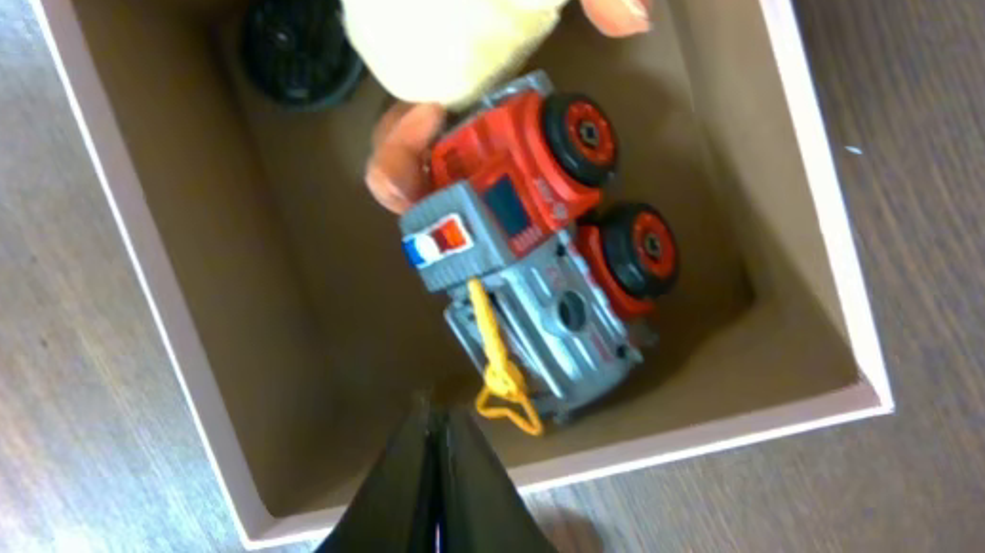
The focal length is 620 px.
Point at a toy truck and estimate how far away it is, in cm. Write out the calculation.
Pixel: (575, 268)
Edges: (462, 122), (628, 372)
Size in pixels = √((628 − 462)² + (372 − 122)²) = 300 px
True size ≈ 9.9 cm
Depth = focal length × true size / size in pixels = 620 × 9.9 / 300 = 20.5 cm
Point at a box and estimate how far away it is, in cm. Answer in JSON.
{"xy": [297, 314], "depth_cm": 26.6}
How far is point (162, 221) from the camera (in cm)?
19.5
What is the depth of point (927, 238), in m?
0.243
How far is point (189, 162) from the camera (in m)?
0.219
